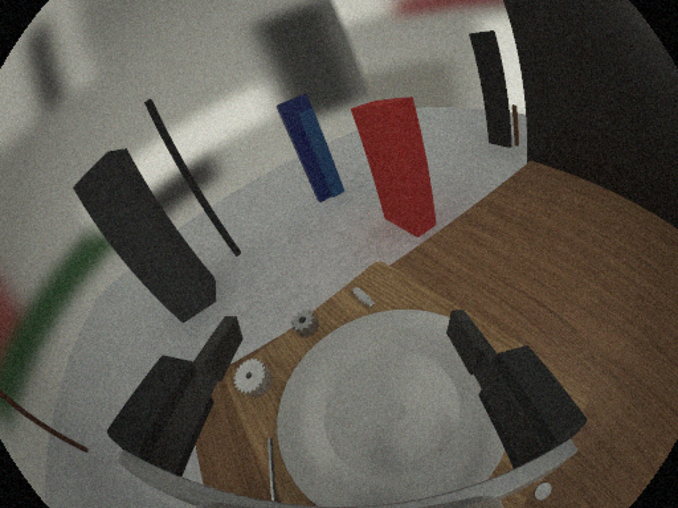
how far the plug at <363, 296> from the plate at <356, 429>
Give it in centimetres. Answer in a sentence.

Between the plug at <363, 296> and the plate at <356, 429>, the distance is 18.6 cm.

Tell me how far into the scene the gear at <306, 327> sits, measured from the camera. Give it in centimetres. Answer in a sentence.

Along the camera's viewing axis, the gear at <306, 327> is 32.5 cm out.

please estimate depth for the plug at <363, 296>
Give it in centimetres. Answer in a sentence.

The distance between the lens and the plug at <363, 296> is 34.7 cm.

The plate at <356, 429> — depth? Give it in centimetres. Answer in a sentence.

In this image, the depth of the plate at <356, 429> is roughly 21.2 cm.

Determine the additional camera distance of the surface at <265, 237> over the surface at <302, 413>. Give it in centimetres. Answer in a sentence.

Along the optical axis, the surface at <265, 237> is offset behind the surface at <302, 413> by 190.9 cm.

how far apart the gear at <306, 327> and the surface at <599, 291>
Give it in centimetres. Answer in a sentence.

The actual distance between the gear at <306, 327> and the surface at <599, 291> is close to 43.9 cm.

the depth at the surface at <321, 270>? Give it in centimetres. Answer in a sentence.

From the viewpoint of this photo, the surface at <321, 270> is 151.8 cm away.

